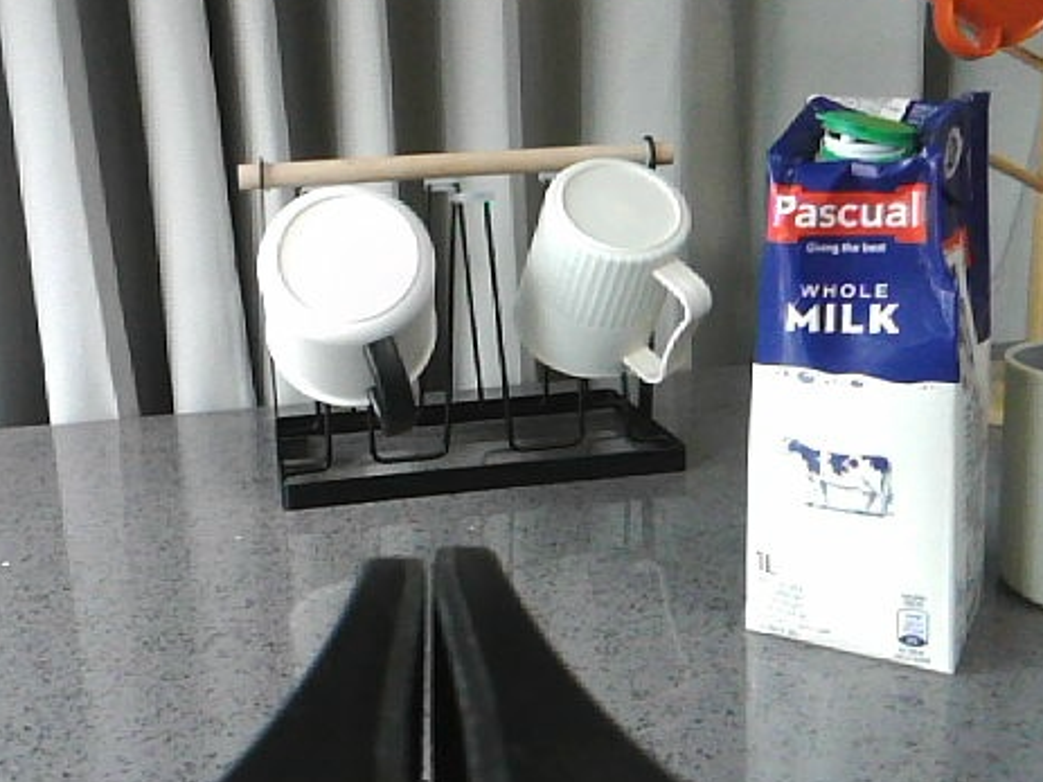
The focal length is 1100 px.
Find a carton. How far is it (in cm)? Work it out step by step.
Pixel: (866, 388)
Edge pixels: (865, 656), (870, 104)
Size in the image = sqrt((870 - 865)**2 + (656 - 104)**2) = 552 px
True size ~ 20.6 cm
Depth = focal length * true size / size in the image = 1100 * 20.6 / 552 = 41.1 cm
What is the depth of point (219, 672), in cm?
42.4
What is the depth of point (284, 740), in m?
0.08
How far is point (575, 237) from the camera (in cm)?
55.9
